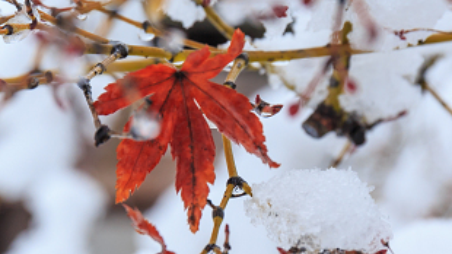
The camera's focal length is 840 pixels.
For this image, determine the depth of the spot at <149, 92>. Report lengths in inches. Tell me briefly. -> About 9.6 in from the camera.
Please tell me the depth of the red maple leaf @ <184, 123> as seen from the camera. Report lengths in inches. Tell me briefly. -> Around 9.9 in.
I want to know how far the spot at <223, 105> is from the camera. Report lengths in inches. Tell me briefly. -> It's 9.7 in away.
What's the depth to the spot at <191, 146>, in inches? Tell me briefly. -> 9.9 in or so.
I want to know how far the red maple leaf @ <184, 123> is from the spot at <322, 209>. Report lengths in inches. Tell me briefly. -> It comes to 1.9 in.
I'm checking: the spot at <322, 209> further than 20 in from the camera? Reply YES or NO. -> NO
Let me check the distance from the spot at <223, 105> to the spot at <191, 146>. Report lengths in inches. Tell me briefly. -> approx 0.6 in
